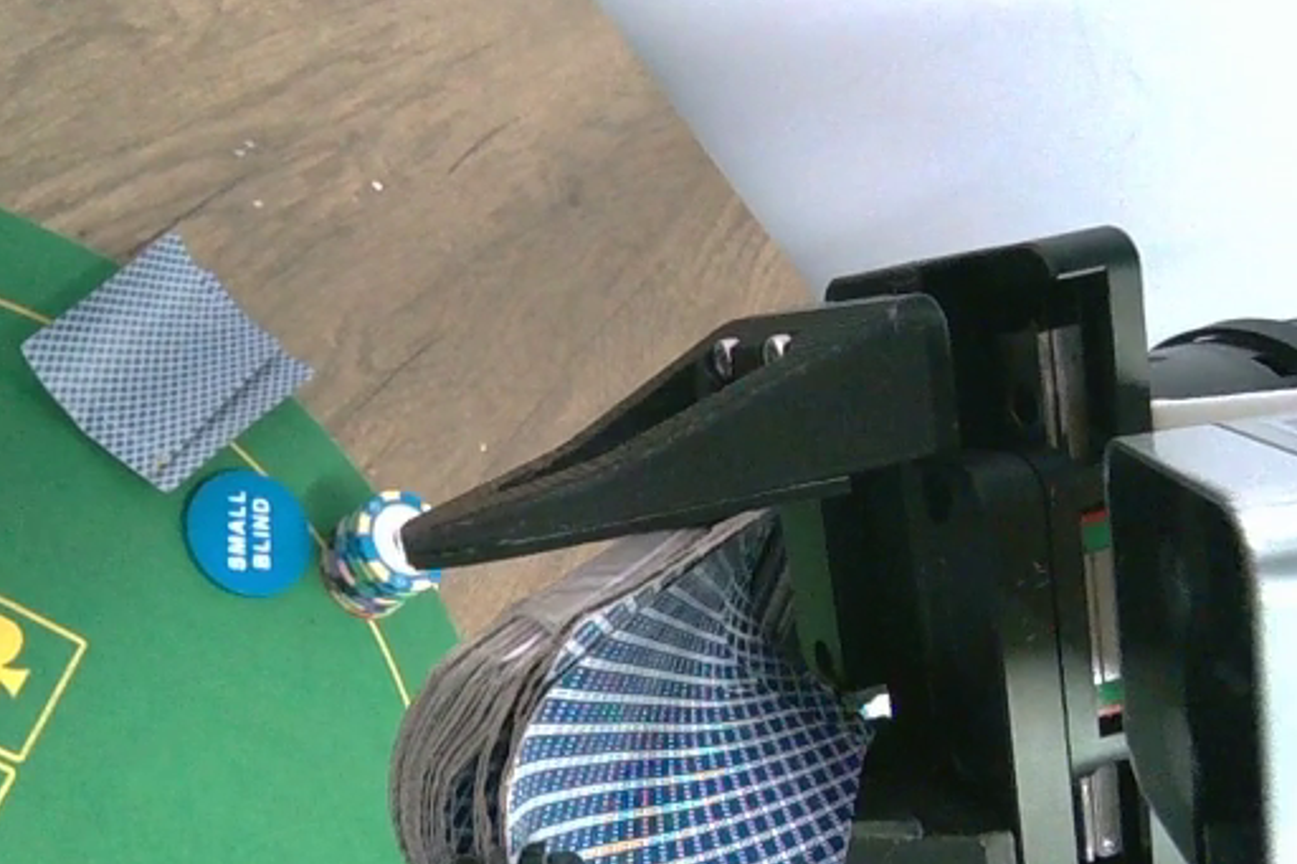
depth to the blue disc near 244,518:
37 cm
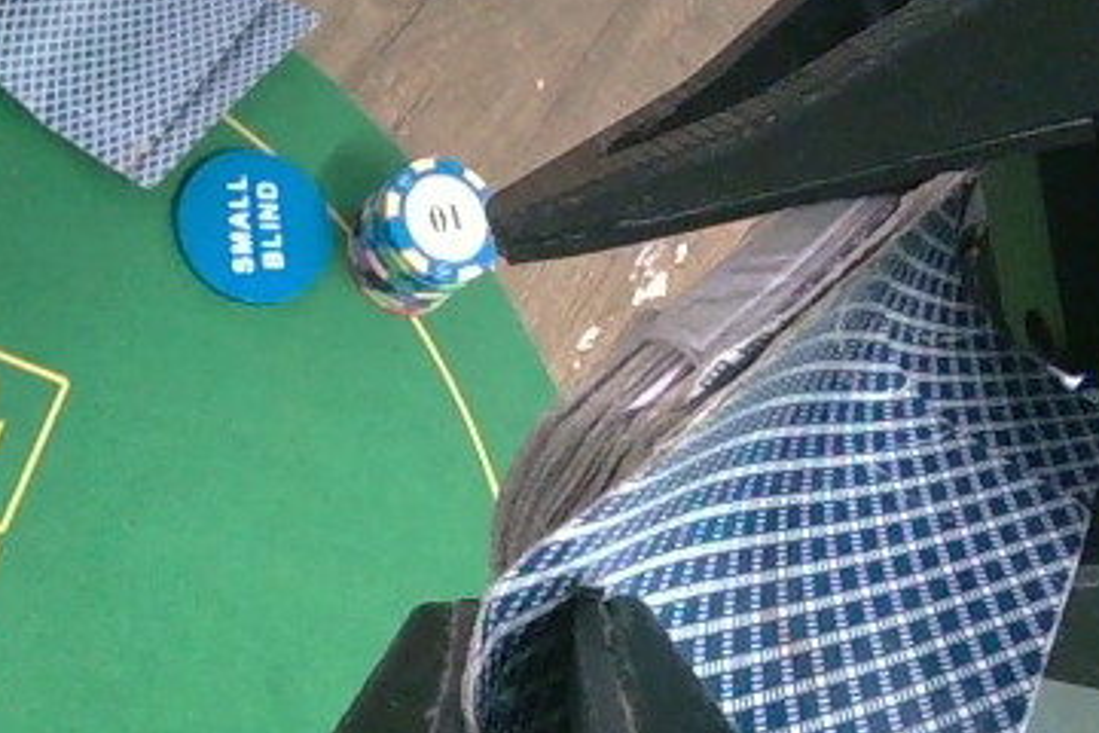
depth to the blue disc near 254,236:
36 cm
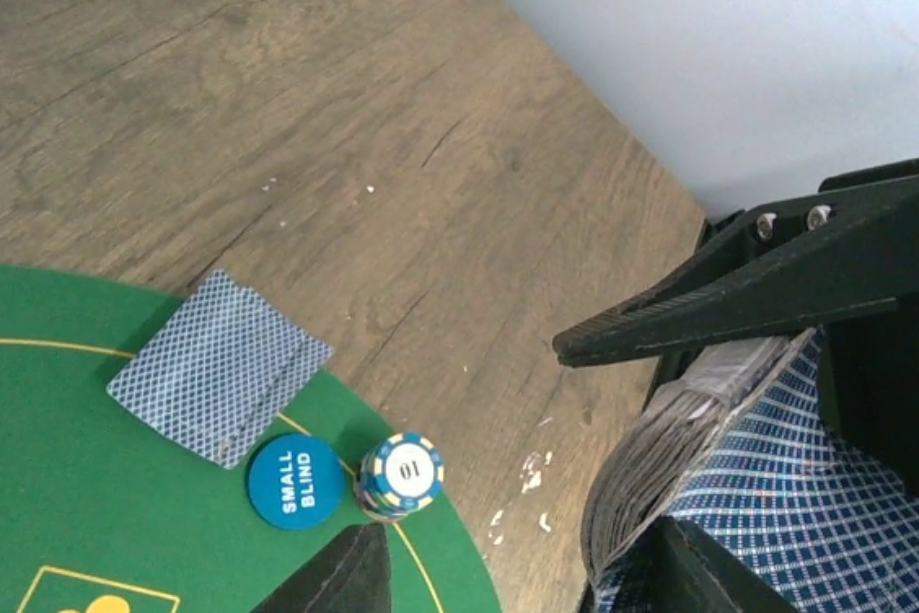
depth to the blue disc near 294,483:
33 cm
